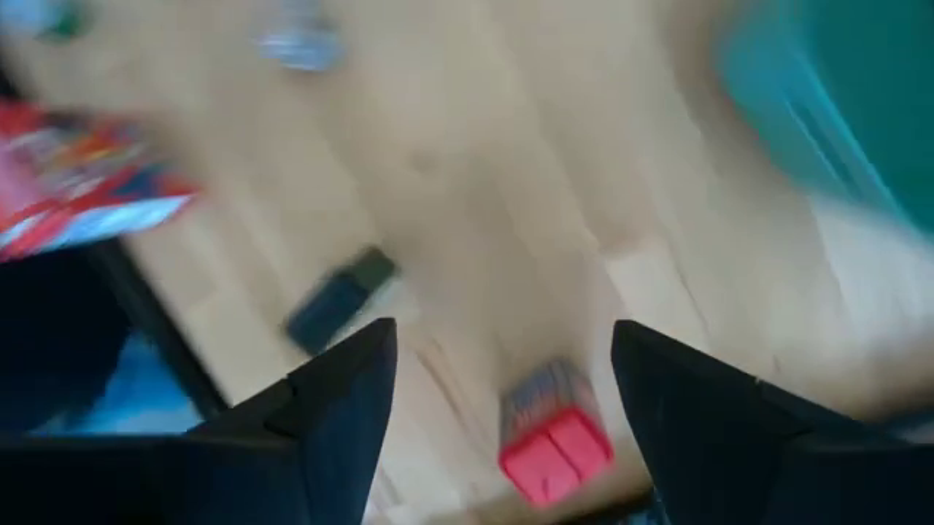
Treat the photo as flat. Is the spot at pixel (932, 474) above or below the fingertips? In the photo, the spot at pixel (932, 474) is below the fingertips.
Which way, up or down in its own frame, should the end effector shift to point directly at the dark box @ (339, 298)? Go down.
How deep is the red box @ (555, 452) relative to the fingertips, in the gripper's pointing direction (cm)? Around 13.6cm forward.
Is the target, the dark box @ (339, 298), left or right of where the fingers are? The dark box @ (339, 298)? left.
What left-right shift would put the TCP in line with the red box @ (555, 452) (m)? Just about 0.044m right.
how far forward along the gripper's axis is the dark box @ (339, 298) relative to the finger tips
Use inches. 6.4in.
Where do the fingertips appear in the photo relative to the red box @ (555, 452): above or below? The fingertips appear above the red box @ (555, 452) in the photo.
